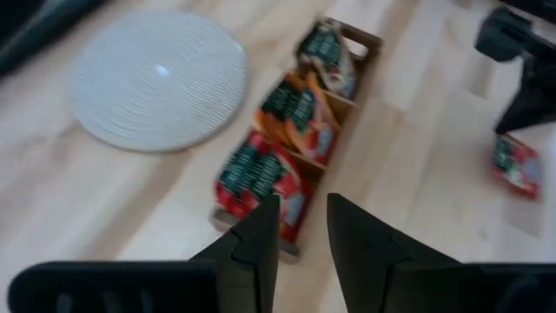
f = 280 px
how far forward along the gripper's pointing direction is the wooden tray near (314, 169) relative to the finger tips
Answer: I'd say 13.7 cm.
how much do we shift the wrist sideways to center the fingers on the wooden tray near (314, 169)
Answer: 2.0 cm to the right or so.
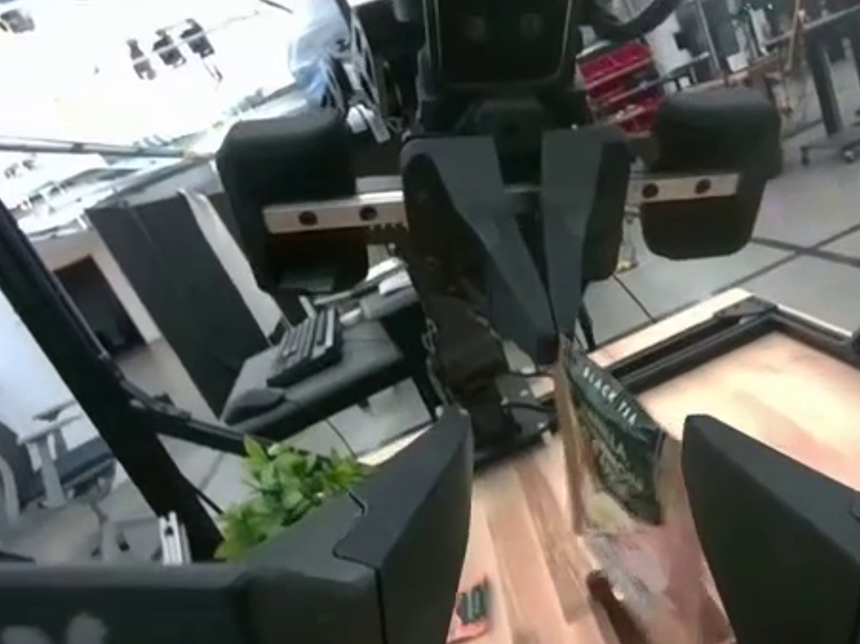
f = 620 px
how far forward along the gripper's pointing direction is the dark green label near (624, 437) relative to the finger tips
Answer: I'd say 1.8 cm.
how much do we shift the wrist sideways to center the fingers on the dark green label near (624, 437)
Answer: 1.1 cm to the right or so.
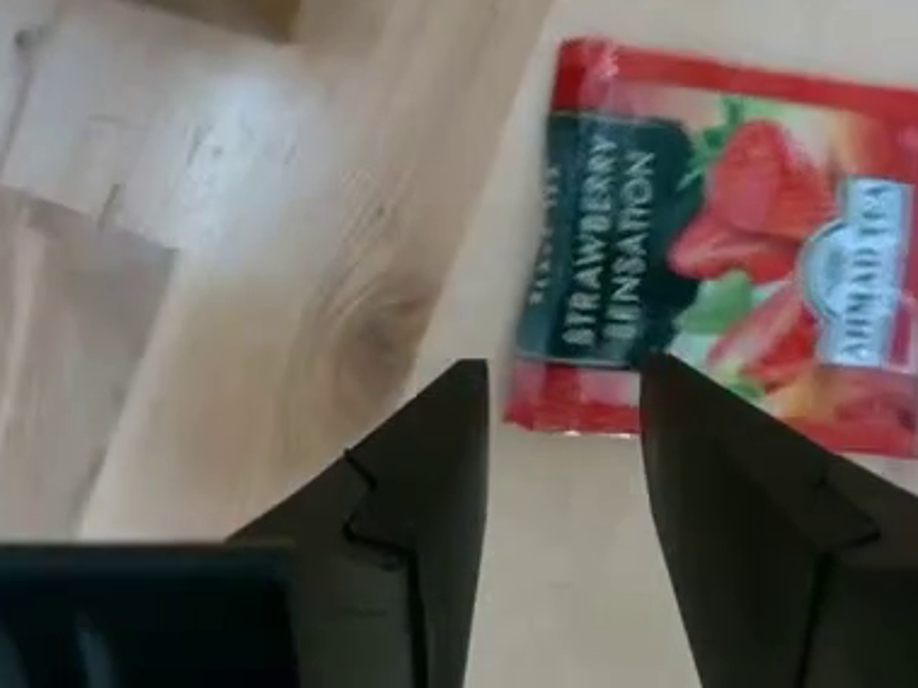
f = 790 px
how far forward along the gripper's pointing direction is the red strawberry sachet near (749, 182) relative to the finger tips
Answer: I'd say 3.6 cm.
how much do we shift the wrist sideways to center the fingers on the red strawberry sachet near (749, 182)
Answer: 3.3 cm to the right or so.
